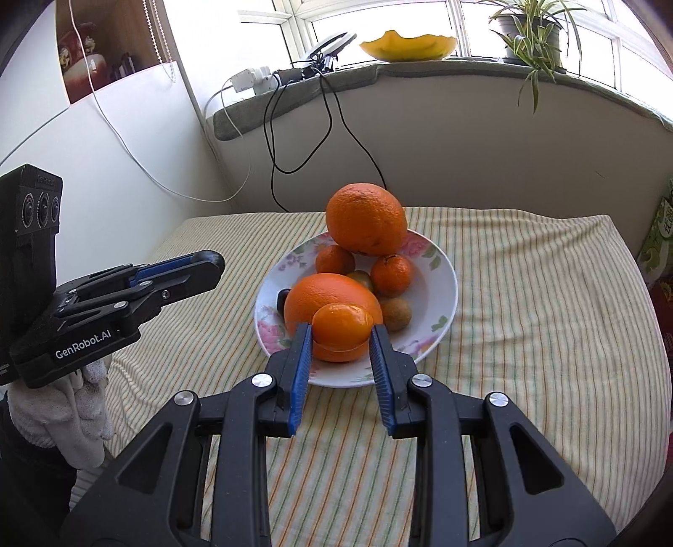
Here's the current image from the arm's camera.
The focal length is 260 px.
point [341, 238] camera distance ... 22.1 cm
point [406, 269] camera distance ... 21.9 cm
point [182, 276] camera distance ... 13.2 cm
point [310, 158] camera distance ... 52.4 cm
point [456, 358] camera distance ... 17.7 cm
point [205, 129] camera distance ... 54.4 cm
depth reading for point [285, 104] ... 44.3 cm
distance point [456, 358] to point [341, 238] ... 13.8 cm
